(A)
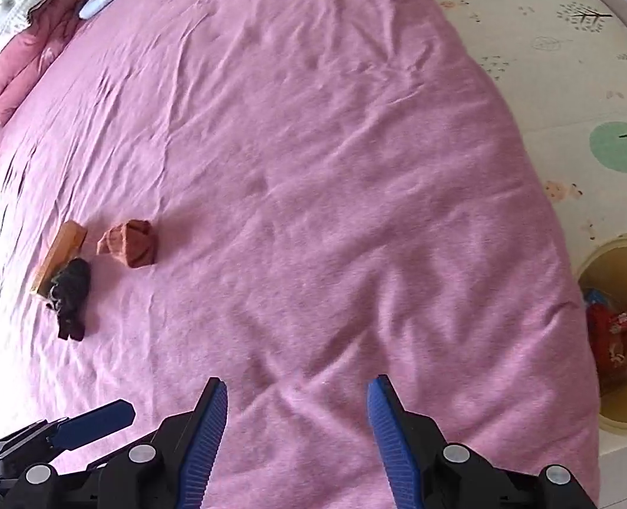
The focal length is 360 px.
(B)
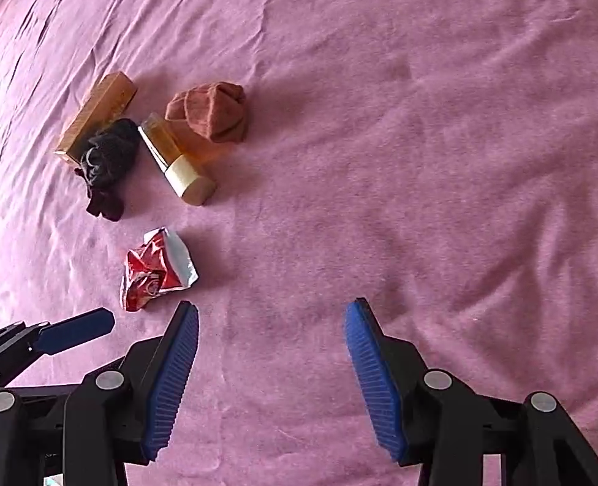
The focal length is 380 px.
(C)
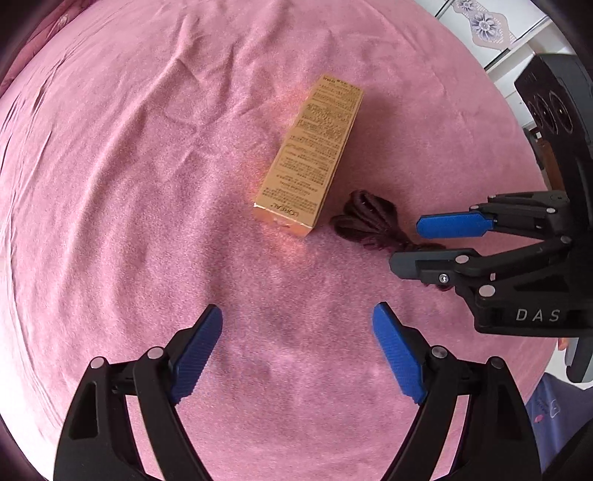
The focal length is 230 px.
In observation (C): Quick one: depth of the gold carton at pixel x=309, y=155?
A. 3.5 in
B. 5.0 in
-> B. 5.0 in
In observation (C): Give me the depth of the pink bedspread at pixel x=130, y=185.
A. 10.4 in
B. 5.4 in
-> B. 5.4 in
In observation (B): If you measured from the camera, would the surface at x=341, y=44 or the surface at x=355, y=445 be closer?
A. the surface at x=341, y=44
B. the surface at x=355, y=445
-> B. the surface at x=355, y=445
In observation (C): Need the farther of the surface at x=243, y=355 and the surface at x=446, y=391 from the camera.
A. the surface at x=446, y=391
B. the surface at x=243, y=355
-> B. the surface at x=243, y=355
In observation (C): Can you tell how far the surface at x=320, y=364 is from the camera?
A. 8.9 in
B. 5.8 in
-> B. 5.8 in
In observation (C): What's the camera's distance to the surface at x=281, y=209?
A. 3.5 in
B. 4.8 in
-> B. 4.8 in
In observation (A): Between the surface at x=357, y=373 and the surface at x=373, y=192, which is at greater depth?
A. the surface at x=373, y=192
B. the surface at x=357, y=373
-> A. the surface at x=373, y=192
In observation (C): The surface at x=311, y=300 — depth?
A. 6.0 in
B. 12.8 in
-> A. 6.0 in
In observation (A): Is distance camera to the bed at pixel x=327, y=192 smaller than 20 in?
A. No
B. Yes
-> B. Yes
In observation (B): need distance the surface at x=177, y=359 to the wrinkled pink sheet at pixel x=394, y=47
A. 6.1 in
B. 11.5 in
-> B. 11.5 in
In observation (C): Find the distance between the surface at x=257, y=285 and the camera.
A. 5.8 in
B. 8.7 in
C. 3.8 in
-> A. 5.8 in
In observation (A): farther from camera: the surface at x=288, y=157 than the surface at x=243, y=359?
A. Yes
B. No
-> A. Yes
